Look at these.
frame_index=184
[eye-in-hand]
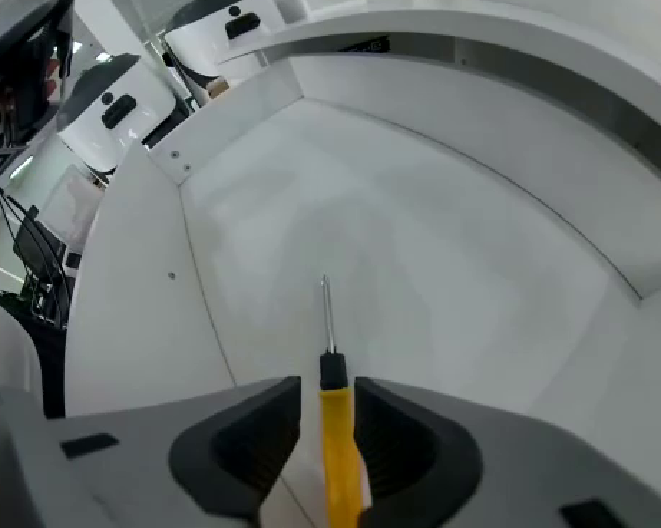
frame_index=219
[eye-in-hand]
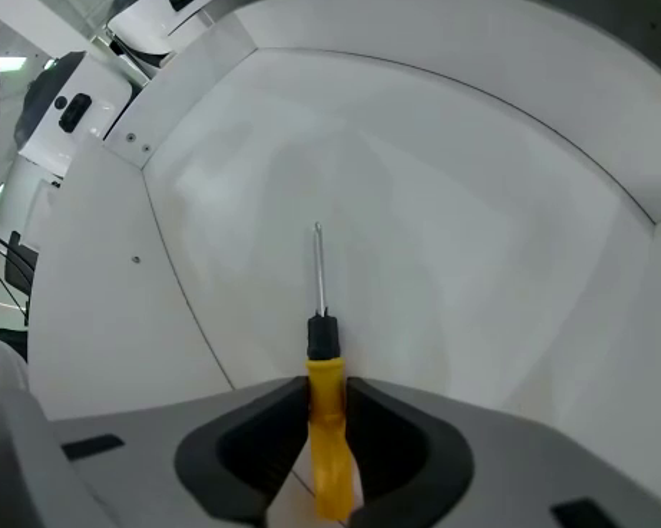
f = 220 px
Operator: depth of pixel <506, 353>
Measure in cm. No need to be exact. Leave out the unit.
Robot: 9
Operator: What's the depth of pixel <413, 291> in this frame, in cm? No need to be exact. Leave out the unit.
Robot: 12
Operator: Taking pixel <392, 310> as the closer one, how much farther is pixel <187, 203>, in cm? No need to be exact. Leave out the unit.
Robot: 9
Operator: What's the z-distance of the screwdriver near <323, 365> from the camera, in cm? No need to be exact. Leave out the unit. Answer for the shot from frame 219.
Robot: 11
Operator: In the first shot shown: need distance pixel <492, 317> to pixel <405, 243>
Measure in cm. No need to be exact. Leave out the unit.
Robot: 8
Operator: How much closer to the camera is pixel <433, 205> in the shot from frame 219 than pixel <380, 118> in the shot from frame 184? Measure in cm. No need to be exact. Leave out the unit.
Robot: 13
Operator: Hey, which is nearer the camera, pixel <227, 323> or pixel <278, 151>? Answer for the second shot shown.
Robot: pixel <227, 323>
